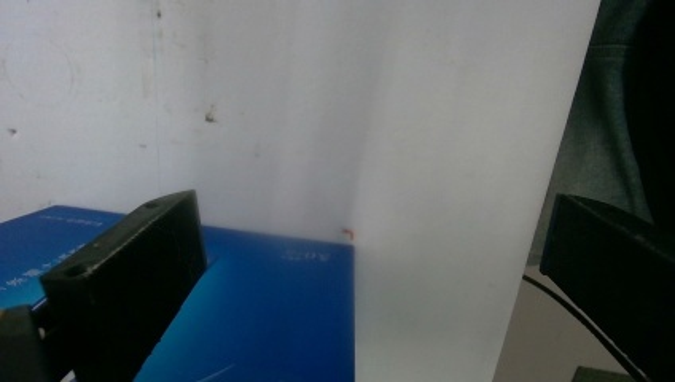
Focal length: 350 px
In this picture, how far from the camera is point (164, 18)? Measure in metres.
Close to 0.234 m.
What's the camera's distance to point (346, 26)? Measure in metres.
It's 0.232 m away.
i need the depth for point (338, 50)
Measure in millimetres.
236 mm or so.
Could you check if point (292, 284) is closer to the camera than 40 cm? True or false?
true
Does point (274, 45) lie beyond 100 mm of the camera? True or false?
true
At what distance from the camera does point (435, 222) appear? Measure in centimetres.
Point (435, 222) sits about 26.8 cm away.
